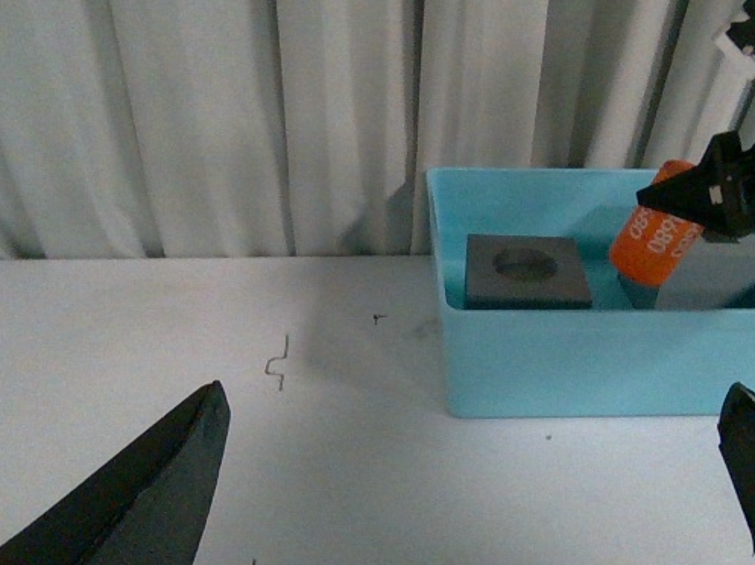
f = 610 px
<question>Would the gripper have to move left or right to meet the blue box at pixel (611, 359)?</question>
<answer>right</answer>
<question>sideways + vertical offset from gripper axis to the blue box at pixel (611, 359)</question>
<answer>right by 5.1 inches, down by 7.5 inches</answer>
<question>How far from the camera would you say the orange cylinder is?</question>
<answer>approx. 16.3 inches</answer>
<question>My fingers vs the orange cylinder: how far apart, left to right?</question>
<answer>right by 6.4 inches</answer>
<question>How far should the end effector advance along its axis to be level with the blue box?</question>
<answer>approx. 9.5 inches</answer>
